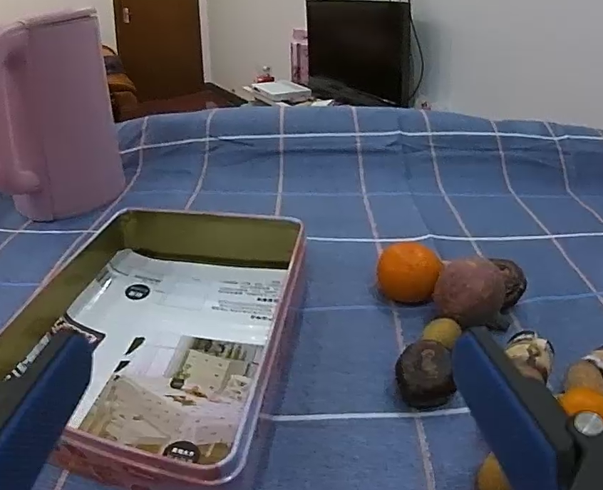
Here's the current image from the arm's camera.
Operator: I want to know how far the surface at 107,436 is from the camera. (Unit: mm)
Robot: about 200mm
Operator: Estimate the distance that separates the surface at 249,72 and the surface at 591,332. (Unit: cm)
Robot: about 353.0cm
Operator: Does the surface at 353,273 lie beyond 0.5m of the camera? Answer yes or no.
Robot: no
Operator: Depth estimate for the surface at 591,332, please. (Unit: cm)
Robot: about 26.3cm
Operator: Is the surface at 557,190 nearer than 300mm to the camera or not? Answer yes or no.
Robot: no
